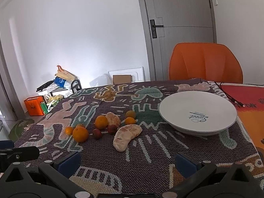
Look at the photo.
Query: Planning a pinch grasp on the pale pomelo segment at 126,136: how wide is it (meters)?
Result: 0.04 m.
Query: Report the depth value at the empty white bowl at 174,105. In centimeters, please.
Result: 41 cm.
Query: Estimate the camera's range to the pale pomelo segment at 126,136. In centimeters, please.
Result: 34 cm.
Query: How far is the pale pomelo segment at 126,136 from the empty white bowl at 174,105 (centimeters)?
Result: 17 cm.
